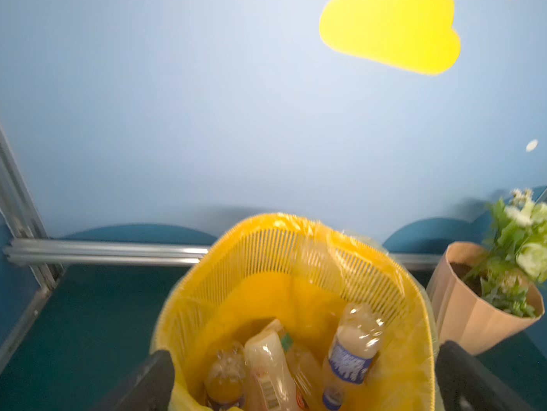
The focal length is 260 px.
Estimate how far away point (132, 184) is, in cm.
48.1
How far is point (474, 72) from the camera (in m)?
0.458
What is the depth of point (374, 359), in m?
0.337
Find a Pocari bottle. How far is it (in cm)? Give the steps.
Position in the image: (356, 342)
Edges: (329, 350), (369, 365)
Size in pixels = √((369 − 329)² + (365 − 350)²) = 43 px
Physical size ≈ 5.4 cm
Distance = focal length × physical size / size in pixels = 260 × 5.4 / 43 = 32.7 cm
